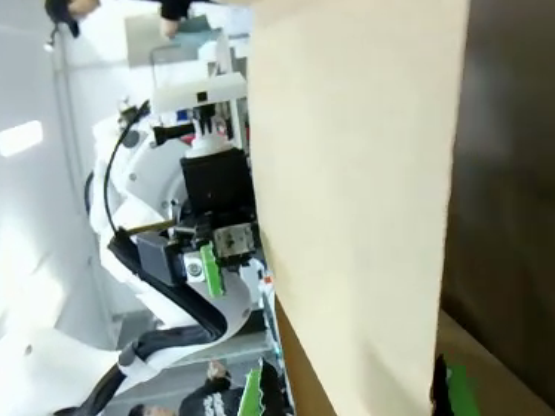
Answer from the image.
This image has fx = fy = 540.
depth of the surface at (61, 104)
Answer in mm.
roughly 5433 millimetres

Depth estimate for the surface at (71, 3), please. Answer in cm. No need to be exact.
roughly 188 centimetres

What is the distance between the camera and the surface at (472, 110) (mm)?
roughly 240 millimetres

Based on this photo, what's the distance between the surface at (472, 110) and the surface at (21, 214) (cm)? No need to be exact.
roughly 430 centimetres

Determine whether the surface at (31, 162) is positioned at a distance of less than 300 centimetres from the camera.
no

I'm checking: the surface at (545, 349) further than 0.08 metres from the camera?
yes

